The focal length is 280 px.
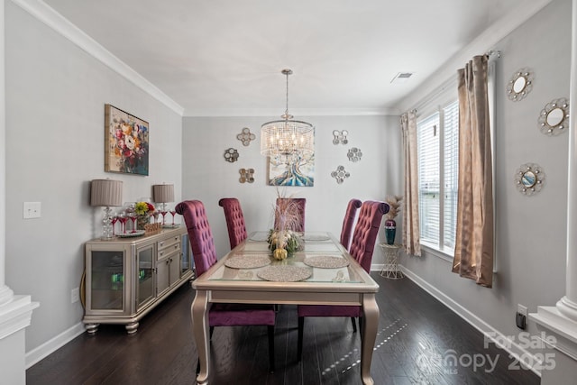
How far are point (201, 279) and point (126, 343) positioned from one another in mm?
1259

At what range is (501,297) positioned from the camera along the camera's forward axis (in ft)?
7.46

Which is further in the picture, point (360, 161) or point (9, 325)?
point (360, 161)

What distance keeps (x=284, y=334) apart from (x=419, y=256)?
2.26 meters

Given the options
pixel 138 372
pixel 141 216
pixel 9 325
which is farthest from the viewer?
pixel 141 216

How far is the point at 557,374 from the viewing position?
130 centimetres

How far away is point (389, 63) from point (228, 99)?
2.27 metres

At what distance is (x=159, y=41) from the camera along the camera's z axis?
2527 mm

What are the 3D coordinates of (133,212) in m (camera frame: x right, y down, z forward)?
(-1.69, 0.22, 3.05)

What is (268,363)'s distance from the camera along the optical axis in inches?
80.1

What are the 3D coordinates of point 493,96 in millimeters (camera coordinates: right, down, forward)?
(1738, -810, 2361)

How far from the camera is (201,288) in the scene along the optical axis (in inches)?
64.3

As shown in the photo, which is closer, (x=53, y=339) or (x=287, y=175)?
(x=53, y=339)

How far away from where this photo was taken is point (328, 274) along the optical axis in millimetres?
1797

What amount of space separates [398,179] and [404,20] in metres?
2.72

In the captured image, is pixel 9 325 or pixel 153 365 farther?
pixel 153 365

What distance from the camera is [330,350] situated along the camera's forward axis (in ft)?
7.30

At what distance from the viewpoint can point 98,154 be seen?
269 cm

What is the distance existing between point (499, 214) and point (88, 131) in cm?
367

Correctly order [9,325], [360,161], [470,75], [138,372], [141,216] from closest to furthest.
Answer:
[9,325]
[138,372]
[470,75]
[141,216]
[360,161]

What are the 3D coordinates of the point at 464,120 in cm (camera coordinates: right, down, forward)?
(164, -67, 259)

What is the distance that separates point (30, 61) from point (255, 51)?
175 centimetres

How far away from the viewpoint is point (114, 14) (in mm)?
2148
